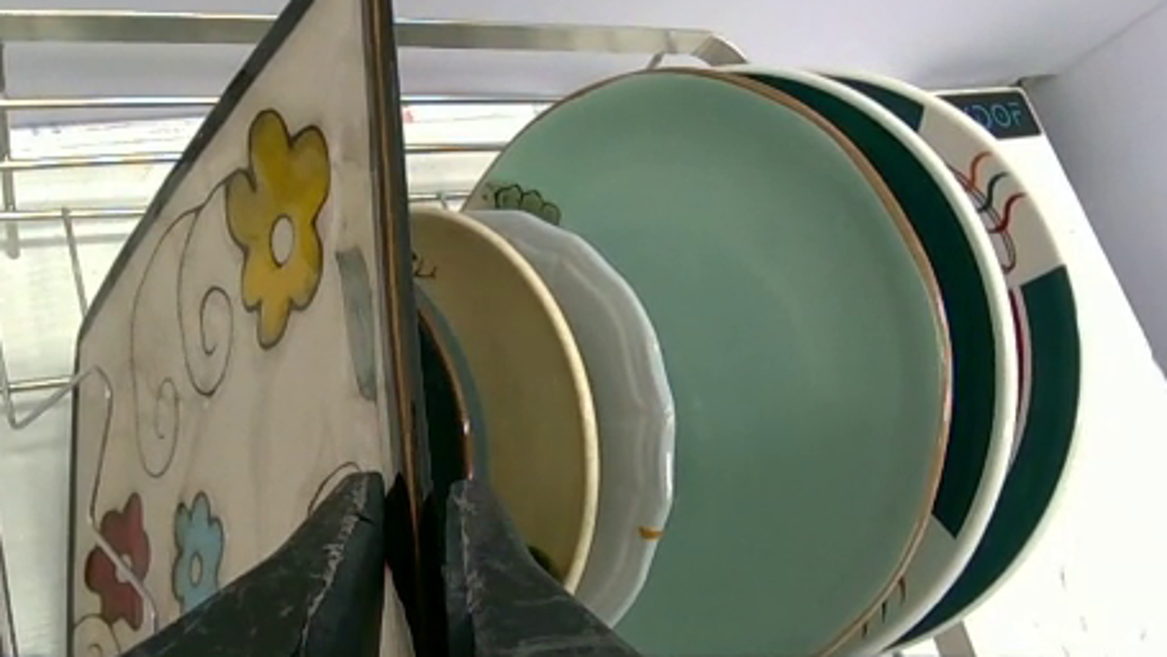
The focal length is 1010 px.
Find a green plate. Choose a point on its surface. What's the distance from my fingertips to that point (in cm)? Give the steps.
Where the fingertips would meet: at (416, 500), depth ≈ 14.9 cm
Green plate: at (770, 260), depth ≈ 29.1 cm
Forward = object depth - fingertip depth = 29.1 - 14.9 = 14.2 cm
Right of the fingertips ≈ 9.7 cm
Down from the fingertips ≈ -5.3 cm
Total distance = √(forward² + right² + down²) = √(14.2² + 9.7² + (-5.3)²) = 18.0 cm
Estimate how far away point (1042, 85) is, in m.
0.698
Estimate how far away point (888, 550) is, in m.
0.263
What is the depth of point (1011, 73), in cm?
65.7
